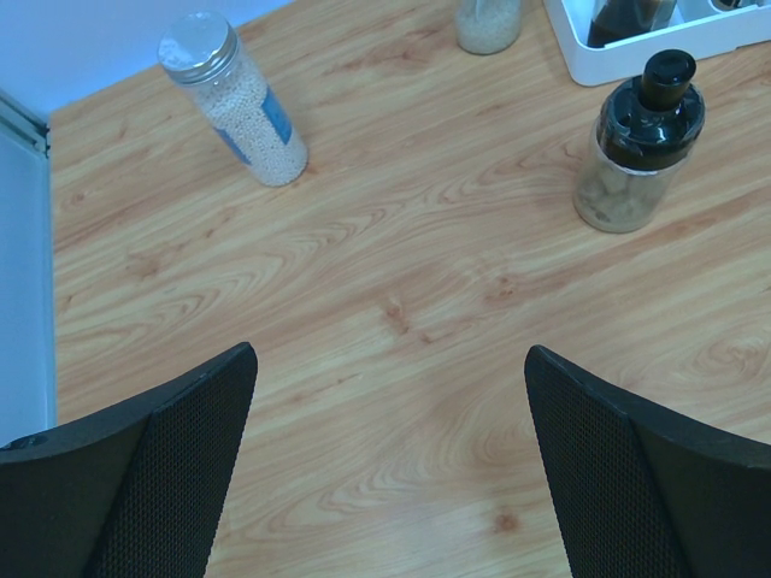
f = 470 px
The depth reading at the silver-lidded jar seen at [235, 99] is 359 millimetres.
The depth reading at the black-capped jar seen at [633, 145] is 280 millimetres.
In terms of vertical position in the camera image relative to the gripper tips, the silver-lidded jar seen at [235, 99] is further up.
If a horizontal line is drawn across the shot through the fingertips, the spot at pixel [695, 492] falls below it.
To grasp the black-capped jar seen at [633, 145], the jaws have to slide right.
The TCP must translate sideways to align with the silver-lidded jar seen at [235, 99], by 122 millimetres left.
